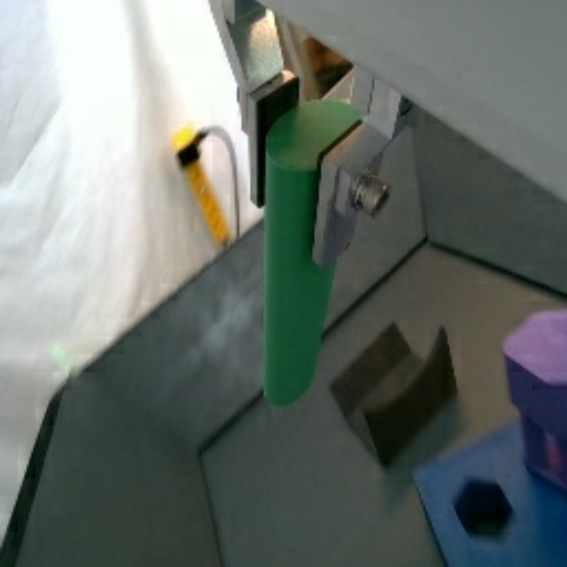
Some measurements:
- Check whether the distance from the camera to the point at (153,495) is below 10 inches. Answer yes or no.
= no
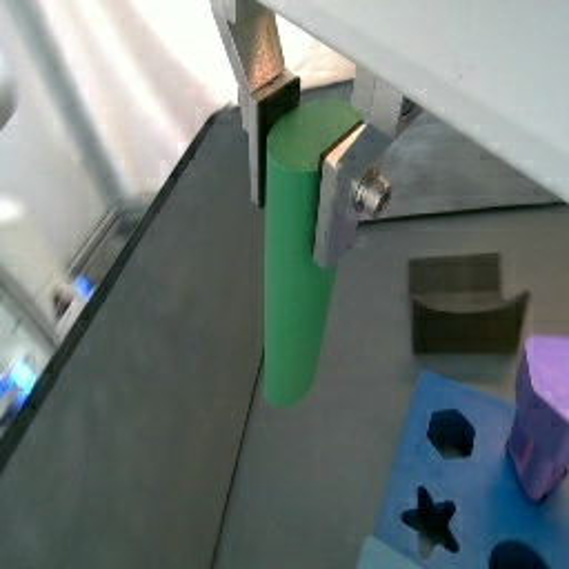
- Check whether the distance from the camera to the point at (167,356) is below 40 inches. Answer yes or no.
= yes
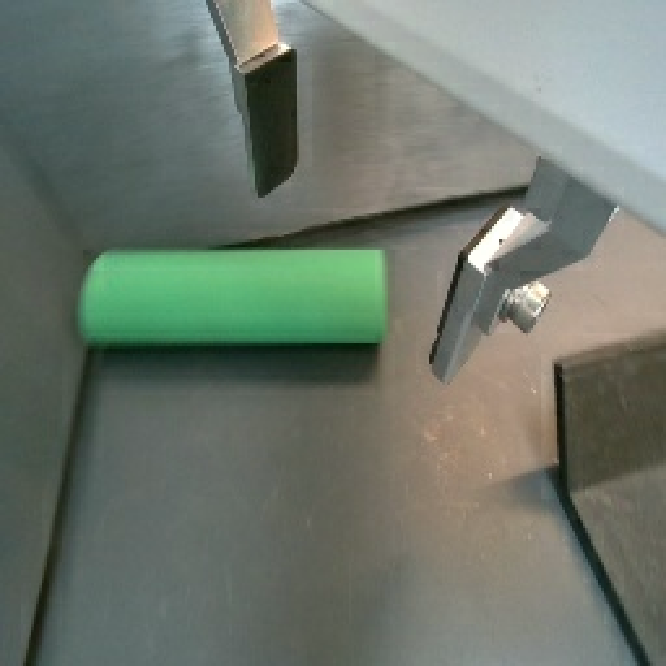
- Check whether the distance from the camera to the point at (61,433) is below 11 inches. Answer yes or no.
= yes
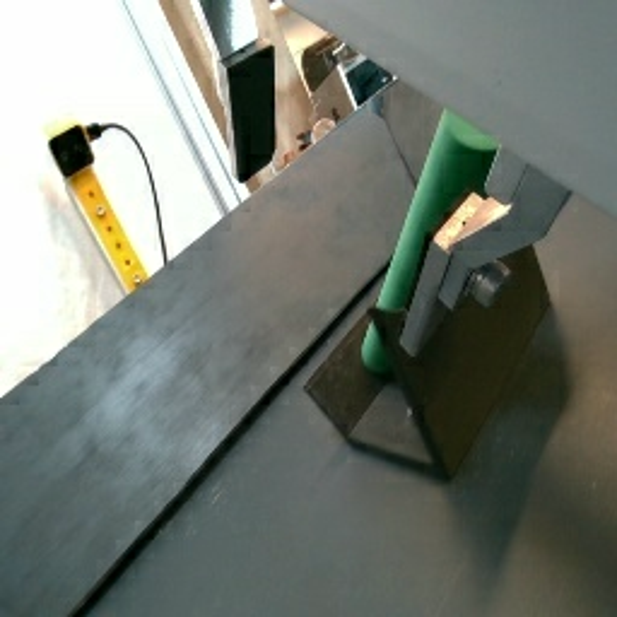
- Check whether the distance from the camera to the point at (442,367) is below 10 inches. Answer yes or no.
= yes
